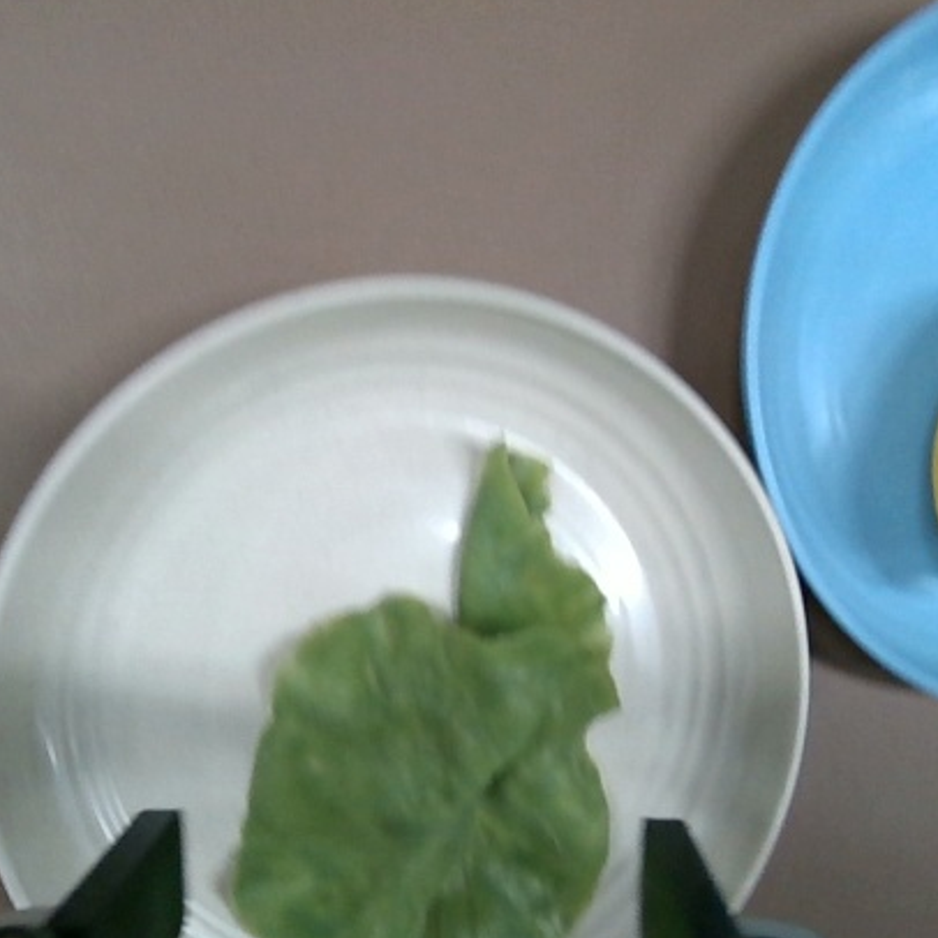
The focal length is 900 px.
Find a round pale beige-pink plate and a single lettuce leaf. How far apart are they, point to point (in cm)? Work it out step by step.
Round pale beige-pink plate: pixel (185, 523), depth: about 20.7 cm
Single lettuce leaf: pixel (428, 825), depth: about 22.1 cm
Offset across the image: about 9.3 cm
Depth offset = 22.1 - 20.7 = 1.4 cm
Distance = sqrt(offset across the image^2 + depth offset^2) = sqrt(9.3^2 + 1.4^2) = 9.4 cm
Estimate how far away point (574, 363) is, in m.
0.209
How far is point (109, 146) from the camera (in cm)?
20.8
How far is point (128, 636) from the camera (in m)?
0.205
